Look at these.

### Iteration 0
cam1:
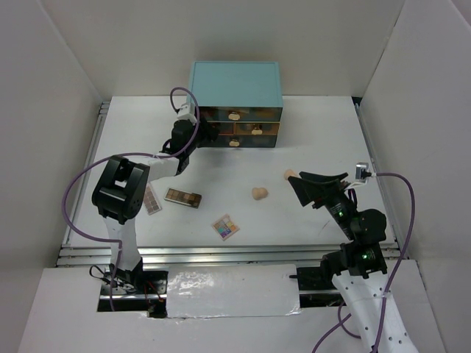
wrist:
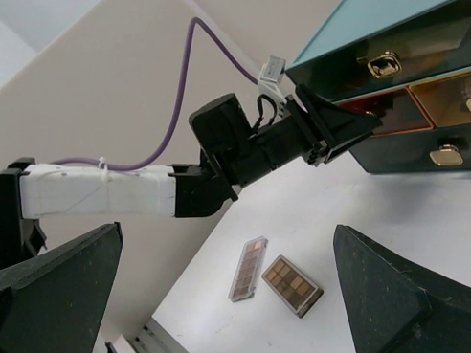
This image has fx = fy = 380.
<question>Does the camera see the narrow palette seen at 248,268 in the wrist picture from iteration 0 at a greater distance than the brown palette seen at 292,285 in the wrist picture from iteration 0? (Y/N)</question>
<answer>Y.</answer>
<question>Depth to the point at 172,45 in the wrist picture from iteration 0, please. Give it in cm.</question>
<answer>96.3 centimeters.</answer>

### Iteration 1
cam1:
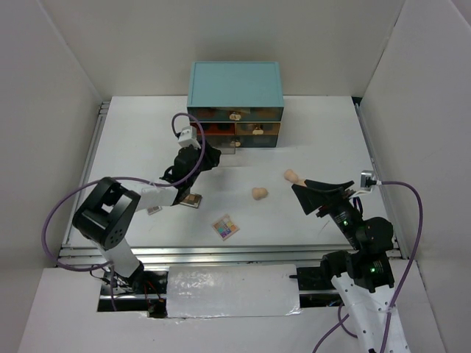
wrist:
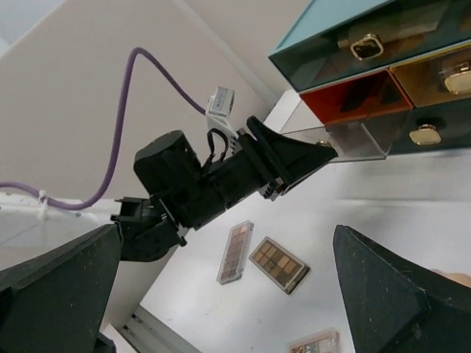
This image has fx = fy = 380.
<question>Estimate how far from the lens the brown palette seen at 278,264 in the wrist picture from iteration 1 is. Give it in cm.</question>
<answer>59.2 centimeters.</answer>
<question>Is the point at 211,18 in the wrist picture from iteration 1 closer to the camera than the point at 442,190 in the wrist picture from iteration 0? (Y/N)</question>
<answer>N.</answer>
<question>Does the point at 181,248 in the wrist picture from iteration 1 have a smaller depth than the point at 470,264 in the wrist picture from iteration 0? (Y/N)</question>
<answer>N.</answer>
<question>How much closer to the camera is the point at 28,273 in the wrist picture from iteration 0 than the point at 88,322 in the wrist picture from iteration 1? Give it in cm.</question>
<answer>2.5 centimeters.</answer>
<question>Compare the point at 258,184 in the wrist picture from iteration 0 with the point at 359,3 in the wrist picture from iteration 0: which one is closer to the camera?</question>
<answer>The point at 359,3 in the wrist picture from iteration 0.</answer>
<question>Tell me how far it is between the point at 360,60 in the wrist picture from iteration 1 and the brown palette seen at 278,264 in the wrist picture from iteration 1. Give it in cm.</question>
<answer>32.2 centimeters.</answer>
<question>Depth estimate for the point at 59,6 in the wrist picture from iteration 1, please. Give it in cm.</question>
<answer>83.8 centimeters.</answer>
